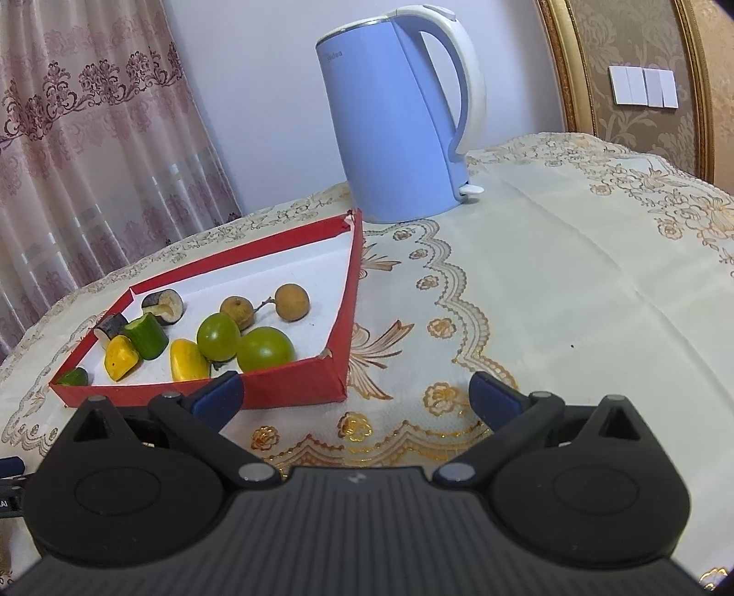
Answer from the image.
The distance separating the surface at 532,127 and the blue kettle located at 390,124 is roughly 630 mm.
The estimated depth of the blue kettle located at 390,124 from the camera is 320 mm.
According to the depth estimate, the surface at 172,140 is 1090 mm from the camera.
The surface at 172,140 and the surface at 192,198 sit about 255 mm from each other.
